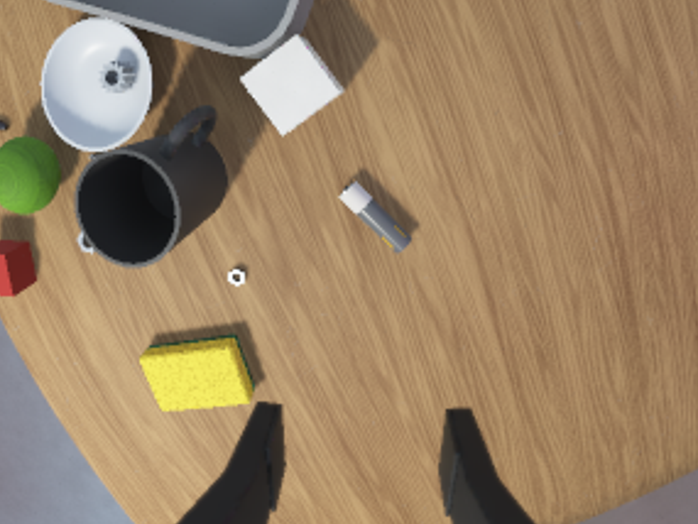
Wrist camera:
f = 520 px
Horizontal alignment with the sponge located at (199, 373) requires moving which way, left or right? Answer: left
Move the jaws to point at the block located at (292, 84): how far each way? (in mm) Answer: 52 to the left, 98 up
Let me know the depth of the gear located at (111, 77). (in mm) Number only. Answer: 381
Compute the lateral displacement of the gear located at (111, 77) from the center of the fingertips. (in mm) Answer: 210 to the left
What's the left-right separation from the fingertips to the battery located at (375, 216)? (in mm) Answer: 5 to the right
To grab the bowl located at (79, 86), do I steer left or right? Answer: left
